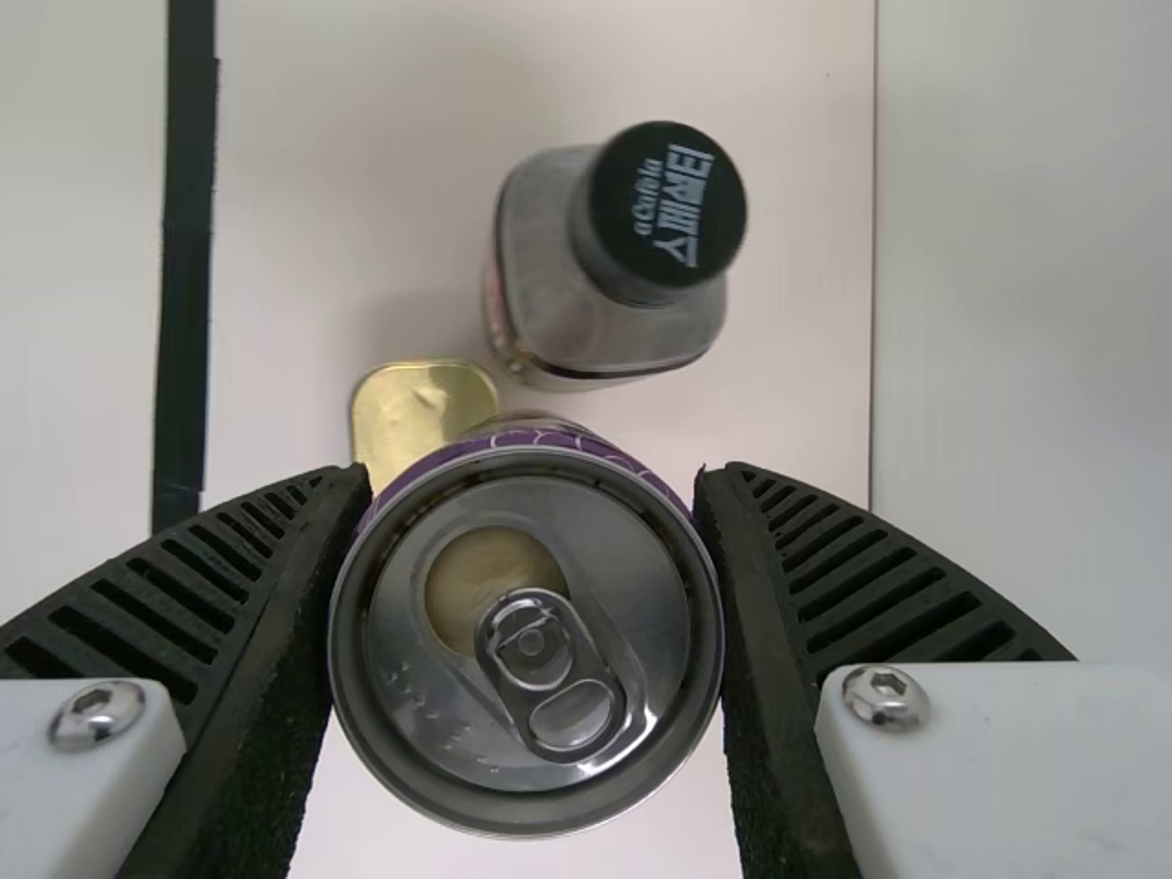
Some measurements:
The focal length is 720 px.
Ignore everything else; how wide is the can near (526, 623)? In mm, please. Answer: Roughly 54 mm.
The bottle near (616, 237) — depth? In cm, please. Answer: Close to 15.4 cm.
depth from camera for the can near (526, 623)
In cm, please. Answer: Estimated at 9.5 cm.
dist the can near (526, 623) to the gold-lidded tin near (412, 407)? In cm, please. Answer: Estimated: 17.4 cm.
